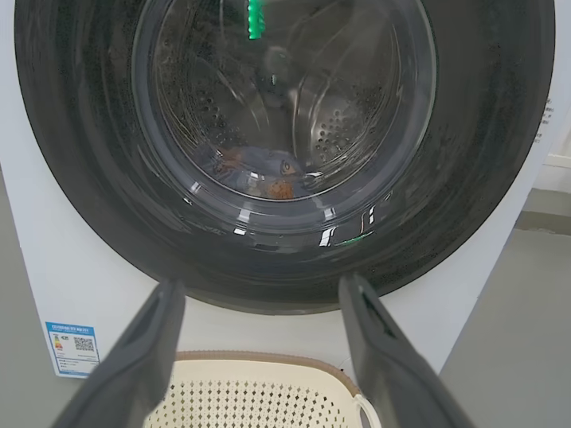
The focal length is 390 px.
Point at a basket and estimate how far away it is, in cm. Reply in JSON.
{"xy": [259, 412], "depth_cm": 53.8}
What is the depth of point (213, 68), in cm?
40.6
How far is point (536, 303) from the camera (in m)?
0.922
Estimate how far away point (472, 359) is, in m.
0.731
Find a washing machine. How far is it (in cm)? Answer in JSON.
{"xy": [279, 103], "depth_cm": 42.5}
